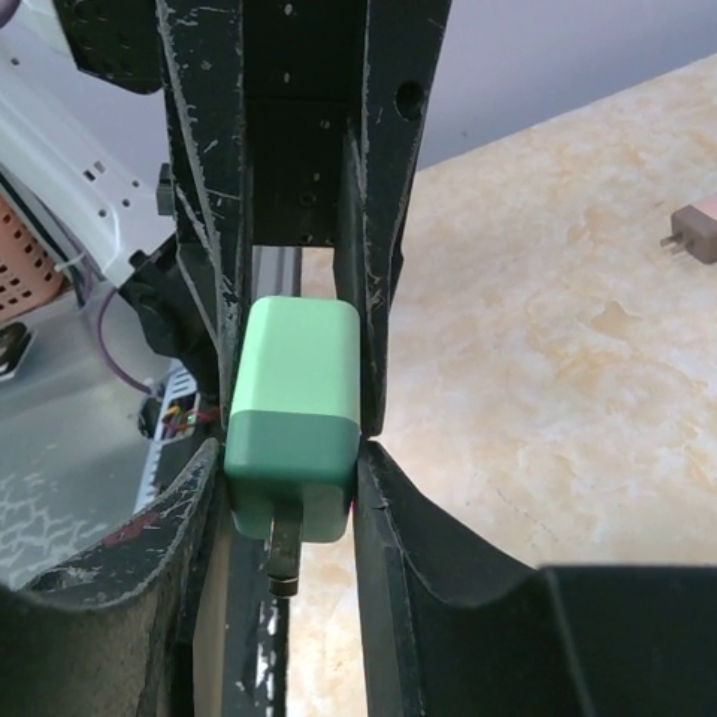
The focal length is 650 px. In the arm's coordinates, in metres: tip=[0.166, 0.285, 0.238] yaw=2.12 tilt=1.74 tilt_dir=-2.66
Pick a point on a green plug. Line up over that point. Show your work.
Green plug: pixel (290, 451)
Where the gripper would land: below the picture
Error right in the picture ≈ 0.004 m
Error up in the picture ≈ -0.016 m (measured parallel to the ground, though from here the point appears above the landing spot)
Picture right, in the arm's axes = (cos(yaw), sin(yaw)) = (cos(2.12), sin(2.12)) = (-0.522, 0.853)
Picture up, in the arm's axes = (-sin(yaw), cos(yaw)) = (-0.853, -0.522)
Move = error right × picture right + error up × picture up = 0.004 × (-0.522, 0.853) + (-0.016) × (-0.853, -0.522) = (0.012, 0.012) m
Goal = tip + move = (0.166, 0.285) + (0.012, 0.012) = (0.178, 0.297) m
Distance to move = √(0.012² + 0.012²) = 0.017 m
Lined up before moving (within 0.02 m)? 0.017 < 0.02, so yes
